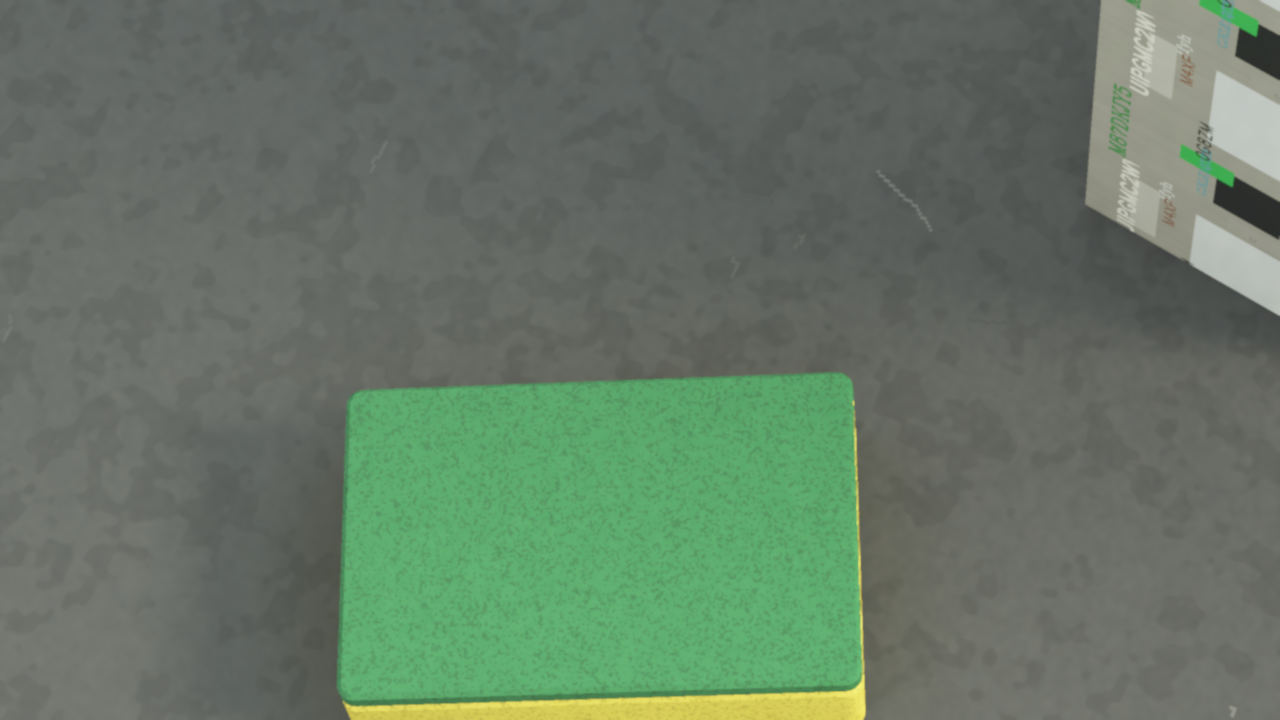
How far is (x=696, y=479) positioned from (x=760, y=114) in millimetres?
110

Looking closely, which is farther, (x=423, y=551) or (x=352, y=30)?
(x=352, y=30)

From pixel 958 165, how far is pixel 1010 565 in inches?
3.93

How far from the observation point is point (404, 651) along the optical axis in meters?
0.735

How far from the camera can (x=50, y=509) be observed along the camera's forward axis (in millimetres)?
788

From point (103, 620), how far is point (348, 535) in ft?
0.219

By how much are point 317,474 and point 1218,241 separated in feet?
0.681

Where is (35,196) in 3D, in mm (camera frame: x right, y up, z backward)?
(-142, 39, -823)

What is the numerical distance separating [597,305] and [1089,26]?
134mm

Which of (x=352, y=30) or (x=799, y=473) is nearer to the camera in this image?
(x=799, y=473)

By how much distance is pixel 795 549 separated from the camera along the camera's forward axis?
738 mm

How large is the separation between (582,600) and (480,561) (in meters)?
0.024

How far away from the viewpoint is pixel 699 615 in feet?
2.406

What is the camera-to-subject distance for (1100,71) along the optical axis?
74.3cm

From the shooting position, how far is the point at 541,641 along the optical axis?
73.4 centimetres

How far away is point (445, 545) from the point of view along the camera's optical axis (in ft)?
2.443

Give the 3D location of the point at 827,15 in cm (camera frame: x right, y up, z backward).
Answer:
(4.4, 8.2, -82.7)

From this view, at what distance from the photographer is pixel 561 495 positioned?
747 millimetres

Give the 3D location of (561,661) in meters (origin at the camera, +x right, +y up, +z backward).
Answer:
(-0.016, -0.063, -0.731)

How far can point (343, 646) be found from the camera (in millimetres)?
737
